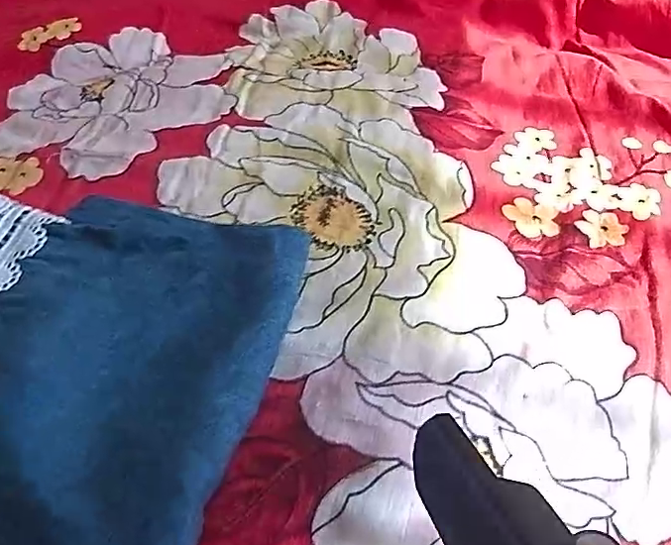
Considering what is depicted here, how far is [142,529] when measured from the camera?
163 millimetres

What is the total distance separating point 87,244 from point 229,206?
7.3 centimetres

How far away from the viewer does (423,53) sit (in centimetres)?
39.6

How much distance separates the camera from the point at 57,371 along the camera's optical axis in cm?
19.6

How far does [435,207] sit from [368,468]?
142 mm

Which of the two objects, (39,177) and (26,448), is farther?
(39,177)

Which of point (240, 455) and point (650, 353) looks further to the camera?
point (650, 353)

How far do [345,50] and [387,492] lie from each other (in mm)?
303

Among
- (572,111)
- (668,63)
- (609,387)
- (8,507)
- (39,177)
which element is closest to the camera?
(8,507)

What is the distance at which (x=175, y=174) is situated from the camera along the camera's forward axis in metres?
0.29

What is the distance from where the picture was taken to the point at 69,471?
0.17 m

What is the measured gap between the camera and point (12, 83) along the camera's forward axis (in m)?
0.37

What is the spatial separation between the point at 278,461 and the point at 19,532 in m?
0.09

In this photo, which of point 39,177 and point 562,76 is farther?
point 562,76

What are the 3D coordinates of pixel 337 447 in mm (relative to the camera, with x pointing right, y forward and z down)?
(2, 191, 56)

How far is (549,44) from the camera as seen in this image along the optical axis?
42.2cm

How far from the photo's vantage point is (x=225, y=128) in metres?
0.32

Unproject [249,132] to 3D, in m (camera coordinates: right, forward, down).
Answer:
(-0.045, 0.317, -0.075)

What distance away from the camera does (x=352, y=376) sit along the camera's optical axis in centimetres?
21.1

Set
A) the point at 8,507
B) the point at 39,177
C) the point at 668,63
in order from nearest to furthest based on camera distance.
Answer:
the point at 8,507 → the point at 39,177 → the point at 668,63

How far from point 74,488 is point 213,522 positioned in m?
0.04

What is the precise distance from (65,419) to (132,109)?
221mm

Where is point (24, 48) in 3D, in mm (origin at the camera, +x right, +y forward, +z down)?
(-221, 381, -167)
